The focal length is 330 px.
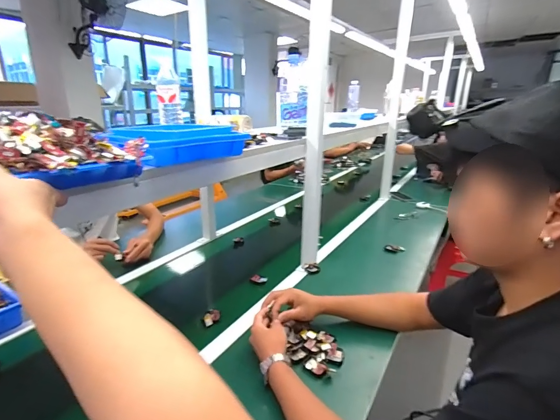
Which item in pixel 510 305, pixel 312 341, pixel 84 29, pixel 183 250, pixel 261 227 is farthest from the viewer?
pixel 84 29

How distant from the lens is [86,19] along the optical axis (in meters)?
2.046

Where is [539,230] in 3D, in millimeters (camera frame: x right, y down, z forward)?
(305, 24, 428)

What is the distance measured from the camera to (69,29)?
7.001 ft

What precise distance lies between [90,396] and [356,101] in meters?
1.896

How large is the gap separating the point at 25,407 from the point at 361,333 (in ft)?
2.302

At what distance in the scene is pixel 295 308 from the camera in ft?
2.436

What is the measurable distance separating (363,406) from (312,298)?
22.8 centimetres

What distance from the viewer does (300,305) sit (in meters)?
0.748

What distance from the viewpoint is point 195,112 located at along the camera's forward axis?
1077 millimetres

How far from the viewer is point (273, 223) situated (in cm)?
145.6

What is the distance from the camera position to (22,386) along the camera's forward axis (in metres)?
0.593

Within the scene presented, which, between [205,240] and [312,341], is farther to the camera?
[205,240]

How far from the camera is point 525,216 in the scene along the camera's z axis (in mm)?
424

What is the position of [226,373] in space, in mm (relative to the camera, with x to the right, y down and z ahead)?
(-107, 318, 628)

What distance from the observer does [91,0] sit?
199.0 cm

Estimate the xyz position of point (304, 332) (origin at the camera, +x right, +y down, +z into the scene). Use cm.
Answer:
(4.9, 27.5, 74.1)

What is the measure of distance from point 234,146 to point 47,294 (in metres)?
0.431

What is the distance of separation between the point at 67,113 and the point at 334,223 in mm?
2146

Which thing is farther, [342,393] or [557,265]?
[342,393]

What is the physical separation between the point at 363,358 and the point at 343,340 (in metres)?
0.064

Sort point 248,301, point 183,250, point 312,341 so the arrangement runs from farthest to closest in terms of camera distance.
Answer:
point 183,250, point 248,301, point 312,341

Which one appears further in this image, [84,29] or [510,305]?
[84,29]
